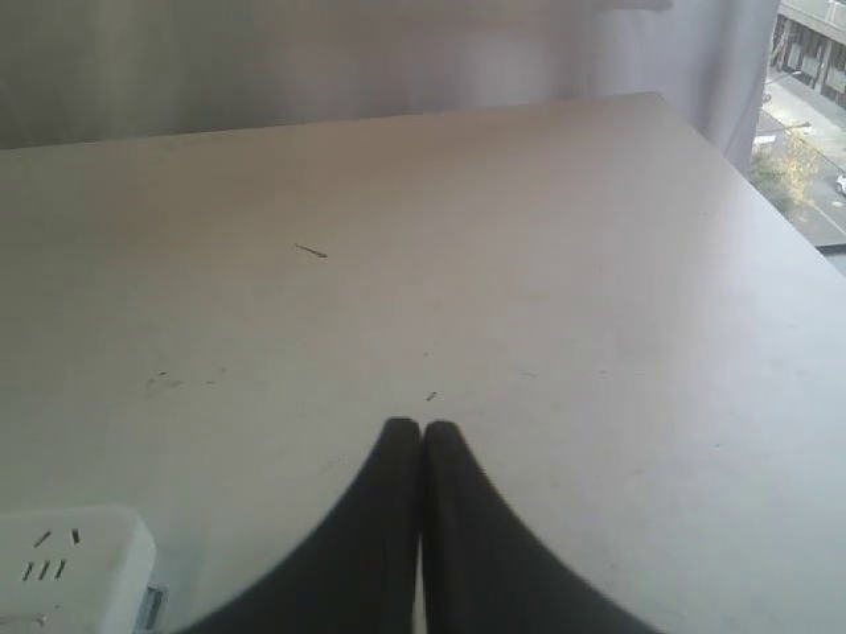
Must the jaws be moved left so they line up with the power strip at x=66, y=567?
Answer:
yes
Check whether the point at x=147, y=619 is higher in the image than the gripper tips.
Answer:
no
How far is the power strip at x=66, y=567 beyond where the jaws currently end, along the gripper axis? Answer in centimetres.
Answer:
approximately 9.7 centimetres
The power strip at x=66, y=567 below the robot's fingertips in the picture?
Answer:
yes
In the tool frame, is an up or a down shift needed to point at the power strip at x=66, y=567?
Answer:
down
